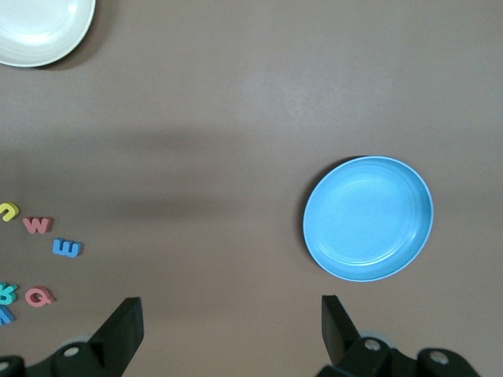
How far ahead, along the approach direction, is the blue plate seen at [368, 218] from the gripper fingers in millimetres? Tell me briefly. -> Estimated 302 mm.
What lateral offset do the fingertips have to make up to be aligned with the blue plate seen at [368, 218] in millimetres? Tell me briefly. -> Something like 191 mm right.
